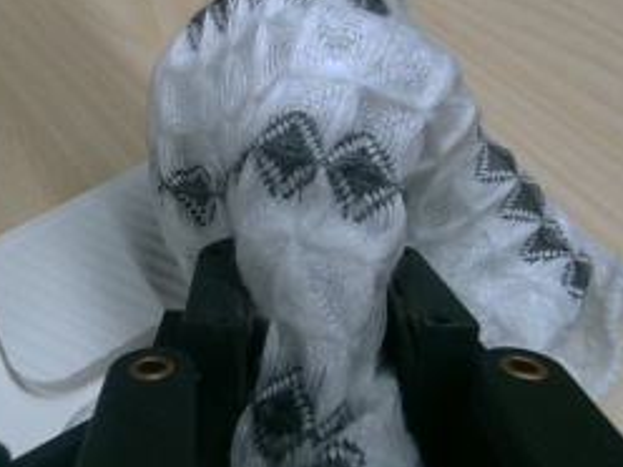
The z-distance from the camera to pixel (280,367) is 71 mm.
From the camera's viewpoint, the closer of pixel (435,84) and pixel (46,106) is pixel (435,84).
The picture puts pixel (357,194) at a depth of 74 mm.
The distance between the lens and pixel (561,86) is 189 mm.
